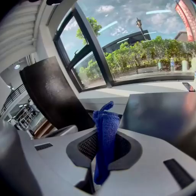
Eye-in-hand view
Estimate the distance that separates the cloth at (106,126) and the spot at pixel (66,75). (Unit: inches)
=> A string stretched from the cloth at (106,126) to the spot at pixel (66,75) would measure 59.2 inches.
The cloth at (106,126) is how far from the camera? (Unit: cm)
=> The camera sees the cloth at (106,126) at a depth of 7.4 centimeters.
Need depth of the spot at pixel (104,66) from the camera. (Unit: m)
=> The estimated depth of the spot at pixel (104,66) from the camera is 0.706 meters.
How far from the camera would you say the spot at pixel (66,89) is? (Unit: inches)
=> Along the camera's viewing axis, the spot at pixel (66,89) is 23.4 inches out.
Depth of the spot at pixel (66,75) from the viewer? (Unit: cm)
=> The distance from the camera to the spot at pixel (66,75) is 124.5 centimeters.
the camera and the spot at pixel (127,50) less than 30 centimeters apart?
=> no
